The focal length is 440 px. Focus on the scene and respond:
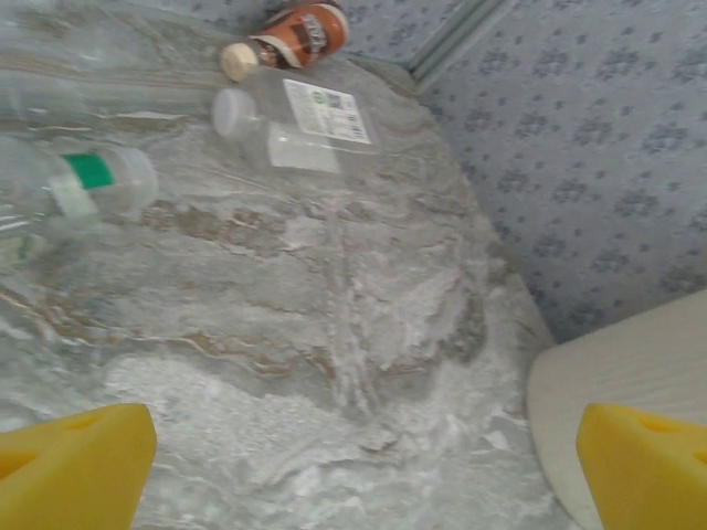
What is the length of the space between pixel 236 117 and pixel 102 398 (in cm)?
22.6

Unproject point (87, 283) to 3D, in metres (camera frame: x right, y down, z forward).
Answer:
(-0.168, 0.011, 0.266)

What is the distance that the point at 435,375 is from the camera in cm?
42.9

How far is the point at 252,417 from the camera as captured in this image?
296mm

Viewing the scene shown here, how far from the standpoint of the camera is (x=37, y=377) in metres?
0.231

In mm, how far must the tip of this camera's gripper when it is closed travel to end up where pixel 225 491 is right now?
219

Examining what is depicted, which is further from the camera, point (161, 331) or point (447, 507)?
point (447, 507)

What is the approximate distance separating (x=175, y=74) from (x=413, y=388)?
0.355 meters

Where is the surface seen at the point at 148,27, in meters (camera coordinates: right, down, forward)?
(-0.188, -0.213, 0.383)

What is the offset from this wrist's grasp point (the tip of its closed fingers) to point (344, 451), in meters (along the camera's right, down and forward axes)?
(-0.013, 0.107, 0.237)

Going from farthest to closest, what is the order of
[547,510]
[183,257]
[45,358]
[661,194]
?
[661,194] → [547,510] → [183,257] → [45,358]

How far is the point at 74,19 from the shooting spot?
339mm

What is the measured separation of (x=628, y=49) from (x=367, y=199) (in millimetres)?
401

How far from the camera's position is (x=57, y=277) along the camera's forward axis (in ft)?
0.842

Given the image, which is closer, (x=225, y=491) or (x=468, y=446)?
(x=225, y=491)

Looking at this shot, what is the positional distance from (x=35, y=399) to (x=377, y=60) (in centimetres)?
60.1

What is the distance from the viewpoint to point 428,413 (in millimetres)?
401

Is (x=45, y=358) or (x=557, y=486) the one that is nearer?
(x=45, y=358)

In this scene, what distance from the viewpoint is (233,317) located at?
0.319m

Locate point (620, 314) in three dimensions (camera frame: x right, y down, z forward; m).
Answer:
(0.378, 0.070, 0.622)

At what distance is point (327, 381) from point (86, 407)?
0.167m

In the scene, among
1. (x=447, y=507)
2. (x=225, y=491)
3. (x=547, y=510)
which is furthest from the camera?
(x=547, y=510)

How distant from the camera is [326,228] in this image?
419 millimetres

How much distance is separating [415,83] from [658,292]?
49.2 centimetres

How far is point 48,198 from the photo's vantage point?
0.745ft

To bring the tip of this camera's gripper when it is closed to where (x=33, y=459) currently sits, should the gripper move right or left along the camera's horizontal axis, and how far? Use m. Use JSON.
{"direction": "left", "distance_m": 0.053}

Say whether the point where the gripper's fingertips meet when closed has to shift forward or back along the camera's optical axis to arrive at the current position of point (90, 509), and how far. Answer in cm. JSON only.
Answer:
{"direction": "back", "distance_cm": 1.9}
